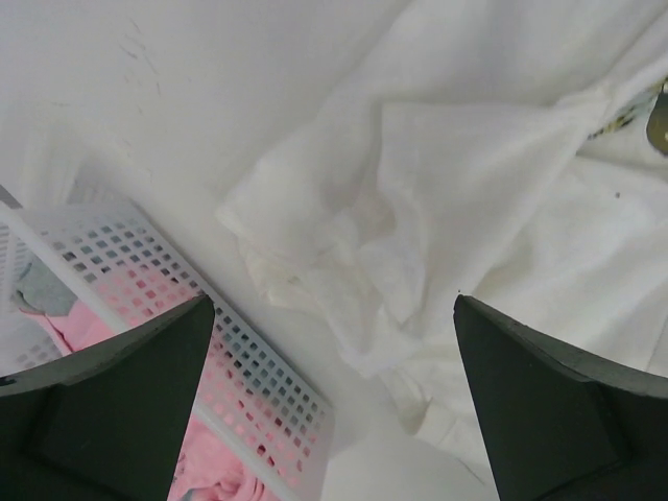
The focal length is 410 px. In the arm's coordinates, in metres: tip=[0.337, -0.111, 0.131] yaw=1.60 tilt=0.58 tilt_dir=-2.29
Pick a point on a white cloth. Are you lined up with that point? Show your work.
White cloth: at (434, 183)
Going straight down, the gripper lands at: (417, 203)
Error right in the picture ≈ 0.009 m
Error up in the picture ≈ 0.015 m
Picture right, in the arm's axes = (cos(yaw), sin(yaw)) = (cos(1.60), sin(1.60)) = (-0.029, 1.000)
Picture up, in the arm's axes = (-sin(yaw), cos(yaw)) = (-1.000, -0.029)
Move = error right * picture right + error up * picture up = 0.009 * (-0.029, 1.000) + 0.015 * (-1.000, -0.029) = (-0.015, 0.009) m
Goal = tip + move = (0.337, -0.111) + (-0.015, 0.009) = (0.322, -0.102) m
Distance to move = sqrt((-0.015)^2 + 0.009^2) = 0.017 m
Lined up (within 0.02 m)? 0.017 < 0.02, so yes
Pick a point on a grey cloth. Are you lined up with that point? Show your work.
Grey cloth: at (40, 292)
Going straight down, the gripper lands at: (417, 203)
Error right in the picture ≈ -0.306 m
Error up in the picture ≈ -0.109 m
Picture right, in the arm's axes = (cos(yaw), sin(yaw)) = (cos(1.60), sin(1.60)) = (-0.029, 1.000)
Picture up, in the arm's axes = (-sin(yaw), cos(yaw)) = (-1.000, -0.029)
Move = error right * picture right + error up * picture up = -0.306 * (-0.029, 1.000) + (-0.109) * (-1.000, -0.029) = (0.118, -0.303) m
Goal = tip + move = (0.337, -0.111) + (0.118, -0.303) = (0.455, -0.414) m
Distance to move = sqrt(0.118^2 + (-0.303)^2) = 0.325 m
Lined up (within 0.02 m)? 0.325 >= 0.02, so no
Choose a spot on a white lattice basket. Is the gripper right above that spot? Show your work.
White lattice basket: at (100, 247)
Going straight down, the gripper lands at: (417, 203)
Error right in the picture ≈ -0.221 m
Error up in the picture ≈ -0.052 m
Picture right, in the arm's axes = (cos(yaw), sin(yaw)) = (cos(1.60), sin(1.60)) = (-0.029, 1.000)
Picture up, in the arm's axes = (-sin(yaw), cos(yaw)) = (-1.000, -0.029)
Move = error right * picture right + error up * picture up = -0.221 * (-0.029, 1.000) + (-0.052) * (-1.000, -0.029) = (0.058, -0.219) m
Goal = tip + move = (0.337, -0.111) + (0.058, -0.219) = (0.395, -0.330) m
Distance to move = sqrt(0.058^2 + (-0.219)^2) = 0.227 m
Lined up (within 0.02 m)? 0.227 >= 0.02, so no
